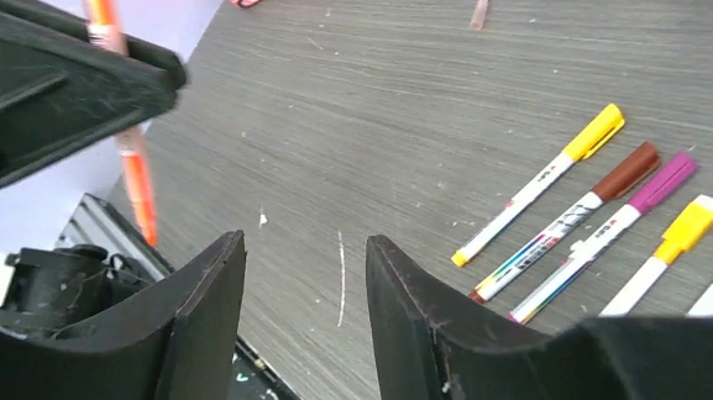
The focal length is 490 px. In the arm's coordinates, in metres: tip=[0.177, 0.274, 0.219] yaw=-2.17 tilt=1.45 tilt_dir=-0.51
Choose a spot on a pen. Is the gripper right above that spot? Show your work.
Pen: pixel (609, 121)
Spot straight below the gripper: (517, 358)
Gap right in the picture ≈ 0.089 m
Gap up in the picture ≈ 0.129 m
Picture right, in the arm's axes = (cos(yaw), sin(yaw)) = (cos(-2.17), sin(-2.17)) = (-0.564, -0.826)
Picture up, in the arm's axes = (-sin(yaw), cos(yaw)) = (0.826, -0.564)
Move = gap right × picture right + gap up × picture up = 0.089 × (-0.564, -0.826) + 0.129 × (0.826, -0.564) = (0.056, -0.146) m
Goal = tip + move = (0.177, 0.274) + (0.056, -0.146) = (0.233, 0.128) m
Length of the move = √(0.056² + (-0.146)²) = 0.156 m
Lined up (within 0.02 m)? 0.156 ≥ 0.02, so no
